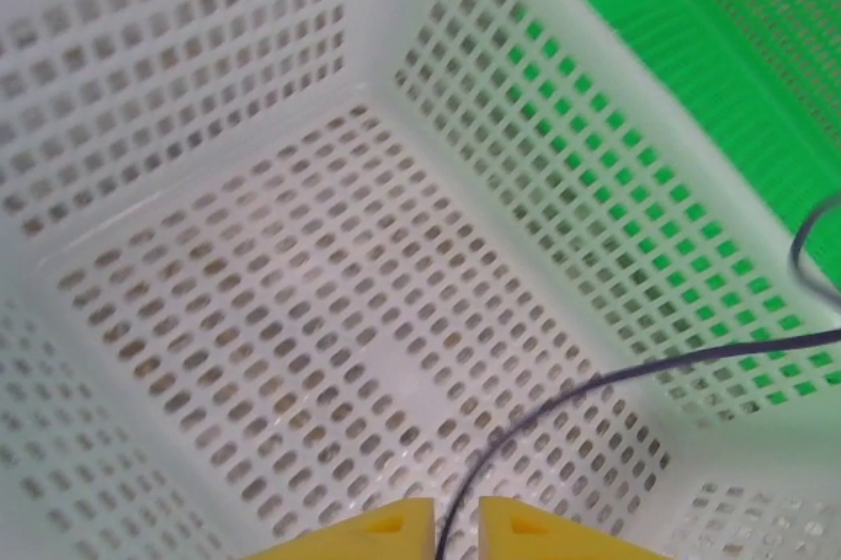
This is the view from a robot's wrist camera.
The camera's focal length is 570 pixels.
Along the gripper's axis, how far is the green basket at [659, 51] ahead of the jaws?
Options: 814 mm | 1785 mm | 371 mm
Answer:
371 mm
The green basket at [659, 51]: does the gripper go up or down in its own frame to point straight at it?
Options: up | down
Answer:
up
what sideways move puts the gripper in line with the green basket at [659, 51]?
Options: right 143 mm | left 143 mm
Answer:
right 143 mm
